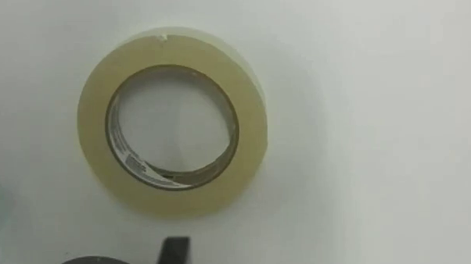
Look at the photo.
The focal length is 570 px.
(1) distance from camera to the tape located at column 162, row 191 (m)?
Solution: around 0.365 m
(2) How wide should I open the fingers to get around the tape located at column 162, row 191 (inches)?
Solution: around 4.4 in
